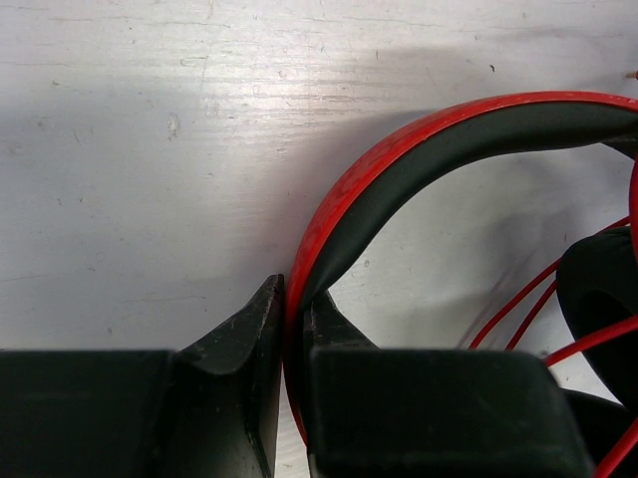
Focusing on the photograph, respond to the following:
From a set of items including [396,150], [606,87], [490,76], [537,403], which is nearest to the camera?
[537,403]

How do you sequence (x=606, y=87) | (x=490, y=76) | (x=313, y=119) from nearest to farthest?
(x=313, y=119)
(x=490, y=76)
(x=606, y=87)

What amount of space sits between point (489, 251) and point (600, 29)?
10.9 centimetres

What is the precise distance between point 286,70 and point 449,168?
0.064 m

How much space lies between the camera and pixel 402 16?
0.460 feet

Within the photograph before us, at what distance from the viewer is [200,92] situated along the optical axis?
0.407 ft

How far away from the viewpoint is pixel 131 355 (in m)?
0.034

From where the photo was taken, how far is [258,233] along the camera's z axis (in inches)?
5.62

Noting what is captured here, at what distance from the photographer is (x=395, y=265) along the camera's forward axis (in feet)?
0.549

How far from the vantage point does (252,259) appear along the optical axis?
0.145m

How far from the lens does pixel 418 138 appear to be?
105mm

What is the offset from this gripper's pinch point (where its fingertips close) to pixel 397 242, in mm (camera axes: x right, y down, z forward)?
(41, -17, 15)

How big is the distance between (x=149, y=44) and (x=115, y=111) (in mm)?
22

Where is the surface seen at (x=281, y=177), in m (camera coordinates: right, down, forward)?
(-0.011, -0.023, 0.140)

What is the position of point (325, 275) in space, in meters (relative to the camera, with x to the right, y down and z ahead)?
(0.004, 0.009, 0.111)

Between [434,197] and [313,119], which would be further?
[434,197]

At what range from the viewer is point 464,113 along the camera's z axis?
0.345 feet

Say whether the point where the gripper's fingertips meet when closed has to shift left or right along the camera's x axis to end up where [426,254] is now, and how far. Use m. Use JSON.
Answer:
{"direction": "right", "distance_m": 0.056}

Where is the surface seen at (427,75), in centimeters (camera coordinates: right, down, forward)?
(4.4, -6.5, 15.0)

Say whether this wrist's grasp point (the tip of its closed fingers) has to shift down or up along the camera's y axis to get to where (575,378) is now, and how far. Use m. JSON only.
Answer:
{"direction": "down", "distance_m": 0.066}

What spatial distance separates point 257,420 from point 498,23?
6.66 inches

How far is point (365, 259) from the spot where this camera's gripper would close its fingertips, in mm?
32

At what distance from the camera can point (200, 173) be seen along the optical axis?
0.428ft

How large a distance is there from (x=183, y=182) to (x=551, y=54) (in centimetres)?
16.3

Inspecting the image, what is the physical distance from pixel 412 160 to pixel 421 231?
6.7 centimetres

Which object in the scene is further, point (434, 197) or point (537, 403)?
point (434, 197)

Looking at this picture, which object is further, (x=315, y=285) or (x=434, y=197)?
(x=434, y=197)
